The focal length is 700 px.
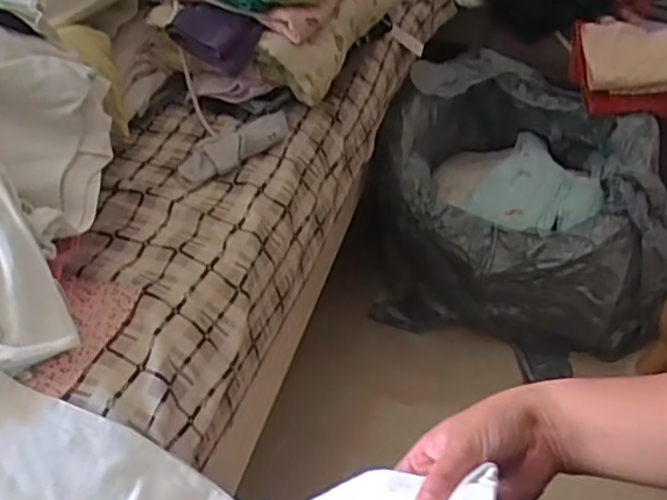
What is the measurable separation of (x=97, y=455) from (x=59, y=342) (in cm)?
11.2

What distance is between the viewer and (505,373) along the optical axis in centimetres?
133.3

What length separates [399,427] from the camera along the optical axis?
1.225 metres

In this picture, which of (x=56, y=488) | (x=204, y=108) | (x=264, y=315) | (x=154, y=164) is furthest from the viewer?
(x=204, y=108)

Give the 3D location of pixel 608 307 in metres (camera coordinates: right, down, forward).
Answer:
(0.498, 0.105, 1.241)

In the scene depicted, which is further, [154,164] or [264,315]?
[154,164]

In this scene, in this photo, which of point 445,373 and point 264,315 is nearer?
point 264,315

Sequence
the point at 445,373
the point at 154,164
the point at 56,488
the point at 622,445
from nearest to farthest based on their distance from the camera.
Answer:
the point at 622,445 → the point at 56,488 → the point at 154,164 → the point at 445,373

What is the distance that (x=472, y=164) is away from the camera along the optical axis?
1491 millimetres

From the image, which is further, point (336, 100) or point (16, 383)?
point (336, 100)

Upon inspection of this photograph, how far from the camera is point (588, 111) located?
1.445 m

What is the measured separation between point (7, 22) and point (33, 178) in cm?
18.7

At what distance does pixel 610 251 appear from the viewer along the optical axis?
47.39 inches

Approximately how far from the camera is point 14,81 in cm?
70.9

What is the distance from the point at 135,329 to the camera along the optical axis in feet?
2.225

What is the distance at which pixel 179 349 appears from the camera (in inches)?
26.20

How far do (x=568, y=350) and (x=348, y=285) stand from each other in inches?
17.57

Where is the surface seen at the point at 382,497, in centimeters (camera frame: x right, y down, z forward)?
(3.1, 15.5, 43.6)

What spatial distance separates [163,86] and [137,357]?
1.555 feet

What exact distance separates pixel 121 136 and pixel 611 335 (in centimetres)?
93.7

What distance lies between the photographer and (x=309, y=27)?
923 millimetres

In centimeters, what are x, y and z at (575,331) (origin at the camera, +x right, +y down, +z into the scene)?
(45.7, 15.5, 129.6)

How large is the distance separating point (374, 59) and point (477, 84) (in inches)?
12.96
